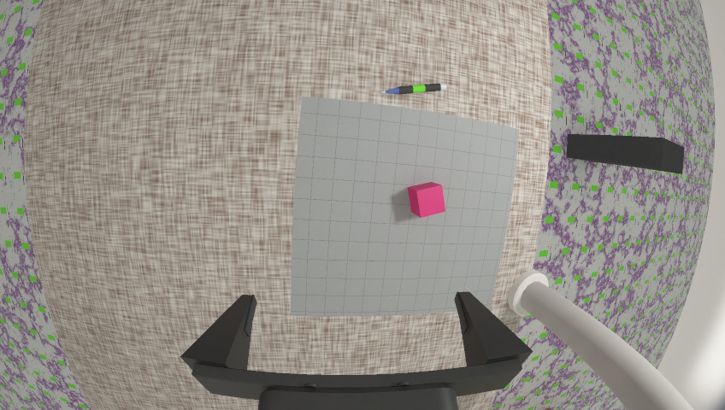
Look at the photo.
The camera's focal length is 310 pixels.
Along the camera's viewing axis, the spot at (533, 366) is 178.5 centimeters out.
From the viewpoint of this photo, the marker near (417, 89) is 41.3 centimeters away.
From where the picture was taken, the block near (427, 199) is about 41.6 centimeters away.
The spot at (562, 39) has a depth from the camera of 137.3 centimeters.
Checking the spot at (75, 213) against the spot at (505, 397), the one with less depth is the spot at (75, 213).
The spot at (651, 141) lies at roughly 93.2 centimeters from the camera.
